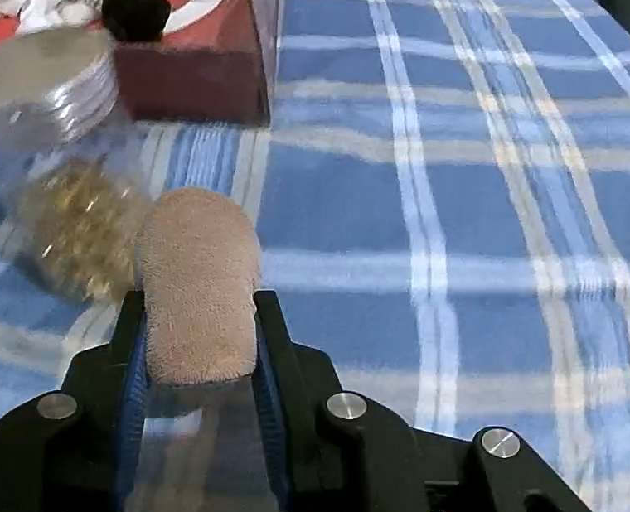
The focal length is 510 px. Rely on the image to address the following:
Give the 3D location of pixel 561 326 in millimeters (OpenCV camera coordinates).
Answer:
(86, 27, 162)

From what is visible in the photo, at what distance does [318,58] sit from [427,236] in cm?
12.2

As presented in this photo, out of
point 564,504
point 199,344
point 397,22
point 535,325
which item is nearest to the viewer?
point 564,504

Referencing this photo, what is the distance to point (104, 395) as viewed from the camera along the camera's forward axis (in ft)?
0.26

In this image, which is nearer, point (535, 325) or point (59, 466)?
point (59, 466)

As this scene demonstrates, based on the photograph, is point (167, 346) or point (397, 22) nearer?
point (167, 346)

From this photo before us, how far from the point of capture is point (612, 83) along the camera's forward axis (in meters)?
0.25

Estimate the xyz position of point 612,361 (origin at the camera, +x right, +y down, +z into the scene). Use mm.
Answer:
(105, 39, 154)

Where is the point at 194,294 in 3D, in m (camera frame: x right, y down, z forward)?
(-0.024, 0.008, 0.103)

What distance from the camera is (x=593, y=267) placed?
0.587 feet

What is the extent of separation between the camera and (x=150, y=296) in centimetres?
10.6

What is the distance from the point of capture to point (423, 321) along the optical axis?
159 mm

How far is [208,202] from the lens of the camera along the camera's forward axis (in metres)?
0.12

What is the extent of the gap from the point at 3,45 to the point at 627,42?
36.1cm

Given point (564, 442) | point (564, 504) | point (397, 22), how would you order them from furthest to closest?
1. point (397, 22)
2. point (564, 442)
3. point (564, 504)

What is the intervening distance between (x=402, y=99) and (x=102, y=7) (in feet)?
0.54

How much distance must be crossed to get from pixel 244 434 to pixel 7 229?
0.383ft

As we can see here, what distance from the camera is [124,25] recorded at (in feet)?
0.76

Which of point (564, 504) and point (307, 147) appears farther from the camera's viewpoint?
point (307, 147)

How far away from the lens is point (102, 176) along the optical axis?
12.4 centimetres

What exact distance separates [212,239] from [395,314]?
7.0cm

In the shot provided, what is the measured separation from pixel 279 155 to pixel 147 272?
0.10 meters

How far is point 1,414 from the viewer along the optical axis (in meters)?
0.13
